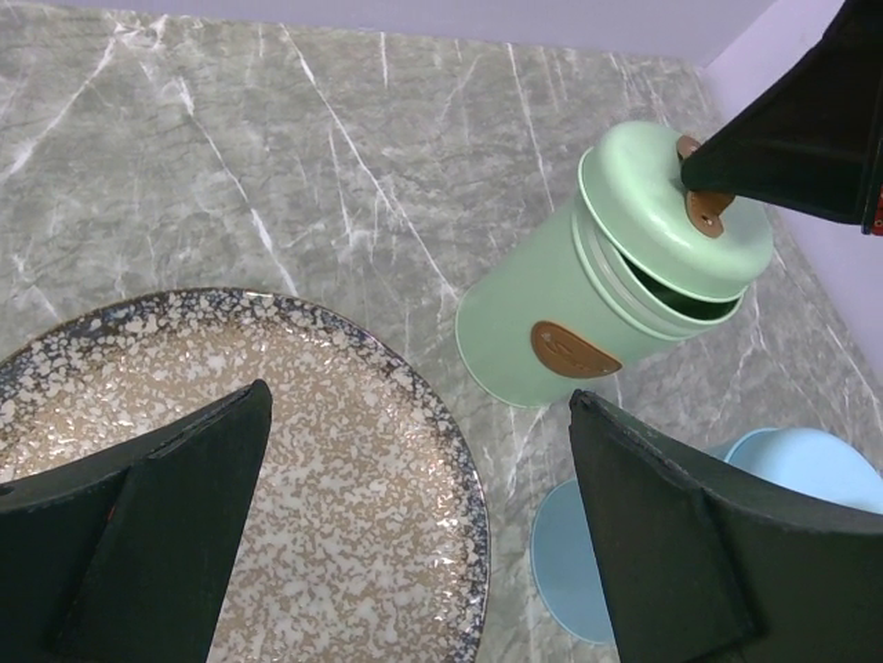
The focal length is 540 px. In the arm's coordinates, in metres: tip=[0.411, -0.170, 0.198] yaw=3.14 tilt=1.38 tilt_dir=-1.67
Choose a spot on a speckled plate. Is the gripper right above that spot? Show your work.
Speckled plate: pixel (278, 457)
Going straight down, the gripper lands at: (290, 501)
Error right in the picture ~ -0.010 m
Error up in the picture ~ 0.023 m
Picture right, in the arm's axes = (cos(yaw), sin(yaw)) = (cos(3.14), sin(3.14)) = (-1.000, 0.002)
Picture up, in the arm's axes = (-sin(yaw), cos(yaw)) = (-0.002, -1.000)
Move = error right * picture right + error up * picture up = -0.010 * (-1.000, 0.002) + 0.023 * (-0.002, -1.000) = (0.010, -0.023) m
New position = tip + move = (0.411, -0.170) + (0.010, -0.023) = (0.421, -0.193) m
Distance to move = sqrt(0.010**2 + (-0.023)**2) = 0.025 m
Lined up (within 0.02 m)? 0.025 >= 0.02, so no
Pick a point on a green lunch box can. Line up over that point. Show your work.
Green lunch box can: pixel (531, 325)
Going straight down, the gripper lands at: (290, 501)
Error right in the picture ~ 0.111 m
Error up in the picture ~ 0.098 m
Picture right, in the arm's axes = (cos(yaw), sin(yaw)) = (cos(3.14), sin(3.14)) = (-1.000, 0.002)
Picture up, in the arm's axes = (-sin(yaw), cos(yaw)) = (-0.002, -1.000)
Move = error right * picture right + error up * picture up = 0.111 * (-1.000, 0.002) + 0.098 * (-0.002, -1.000) = (-0.111, -0.098) m
New position = tip + move = (0.411, -0.170) + (-0.111, -0.098) = (0.300, -0.268) m
Distance to move = sqrt((-0.111)**2 + (-0.098)**2) = 0.148 m
Lined up to begin with (within 0.02 m)? 0.148 >= 0.02, so no
